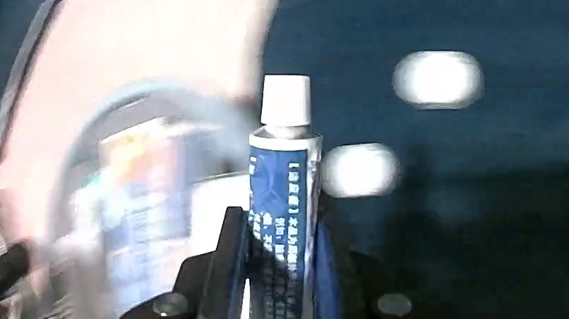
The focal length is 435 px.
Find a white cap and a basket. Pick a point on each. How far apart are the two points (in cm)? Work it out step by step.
White cap: at (287, 101), depth ≈ 10.8 cm
Basket: at (91, 133), depth ≈ 31.6 cm
Offset in the image plane ≈ 14.8 cm
Depth offset = 31.6 - 10.8 = 20.8 cm
Distance = √(offset in the image plane² + depth offset²) = √(14.8² + 20.8²) = 25.5 cm
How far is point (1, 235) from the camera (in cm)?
54.6
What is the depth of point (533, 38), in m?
0.20
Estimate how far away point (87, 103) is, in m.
0.48
